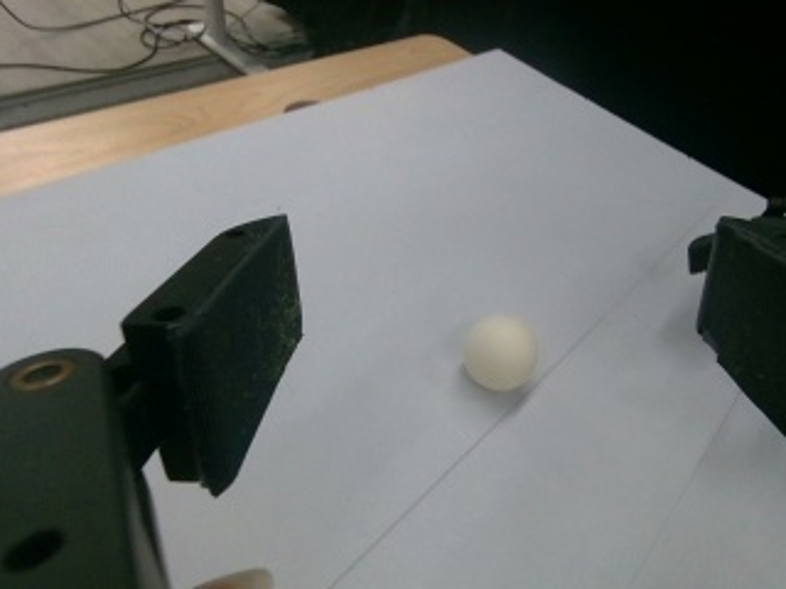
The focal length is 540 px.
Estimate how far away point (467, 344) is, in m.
0.277
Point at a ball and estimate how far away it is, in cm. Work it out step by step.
Position in the image: (499, 352)
Endpoints: (499, 315), (499, 391)
Size in the image = 391 - 315 = 76 px
Physical size ≈ 3.9 cm
Distance = focal length * physical size / size in the image = 540 * 3.9 / 76 = 27.7 cm
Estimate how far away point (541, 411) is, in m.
0.289
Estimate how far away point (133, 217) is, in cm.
32.3
